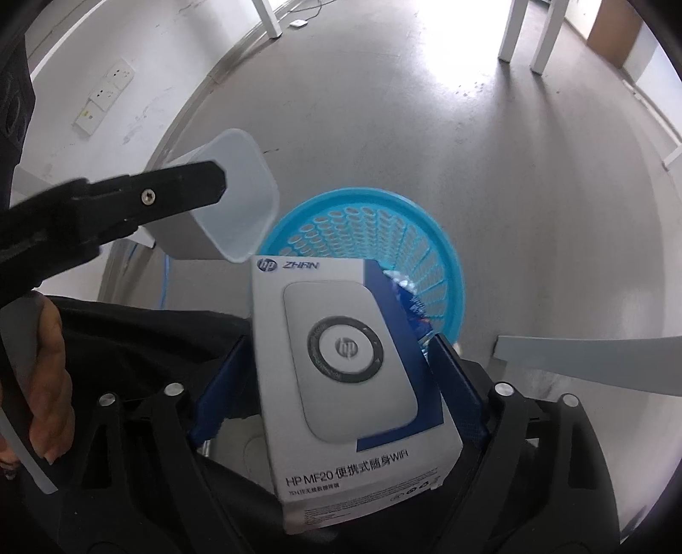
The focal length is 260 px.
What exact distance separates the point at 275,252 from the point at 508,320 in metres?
0.481

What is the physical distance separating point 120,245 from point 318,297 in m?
0.911

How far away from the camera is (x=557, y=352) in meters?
0.244

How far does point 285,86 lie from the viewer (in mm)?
705

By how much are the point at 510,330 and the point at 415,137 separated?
1.680ft

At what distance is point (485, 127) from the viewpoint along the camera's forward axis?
0.561 m

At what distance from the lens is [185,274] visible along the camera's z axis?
0.614 metres

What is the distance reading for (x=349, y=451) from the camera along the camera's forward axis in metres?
0.077

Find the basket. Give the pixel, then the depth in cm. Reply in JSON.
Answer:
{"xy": [443, 273], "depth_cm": 29.0}

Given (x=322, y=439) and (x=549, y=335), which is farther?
(x=549, y=335)

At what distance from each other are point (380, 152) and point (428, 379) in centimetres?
59.8

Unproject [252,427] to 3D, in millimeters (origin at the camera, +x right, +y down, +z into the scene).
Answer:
(-199, 360, 499)

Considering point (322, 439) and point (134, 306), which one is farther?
point (134, 306)

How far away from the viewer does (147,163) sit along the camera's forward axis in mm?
663

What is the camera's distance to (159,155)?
69.4 cm

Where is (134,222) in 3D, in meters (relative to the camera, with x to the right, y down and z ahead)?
(-0.068, -0.016, 0.066)

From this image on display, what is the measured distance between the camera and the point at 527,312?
460mm

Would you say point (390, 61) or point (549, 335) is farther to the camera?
point (390, 61)

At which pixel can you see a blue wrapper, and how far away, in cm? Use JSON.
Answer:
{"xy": [409, 298], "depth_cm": 37.7}
